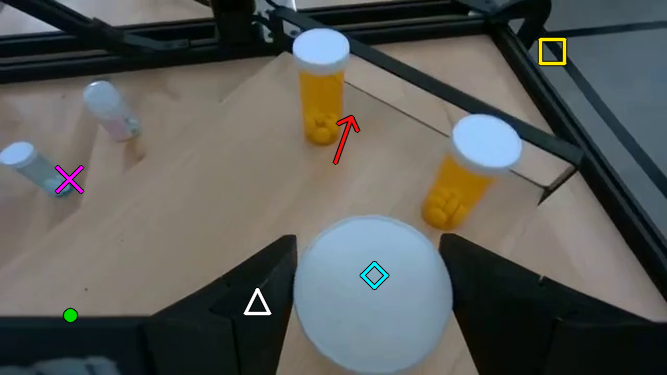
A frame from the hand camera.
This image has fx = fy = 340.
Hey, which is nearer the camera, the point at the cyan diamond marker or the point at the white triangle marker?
the point at the white triangle marker

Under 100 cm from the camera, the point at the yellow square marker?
no

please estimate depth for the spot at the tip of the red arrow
21.4 cm

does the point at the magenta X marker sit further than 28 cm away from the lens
yes

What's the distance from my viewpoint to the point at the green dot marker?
15.5 cm

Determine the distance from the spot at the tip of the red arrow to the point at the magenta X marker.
32.4 cm

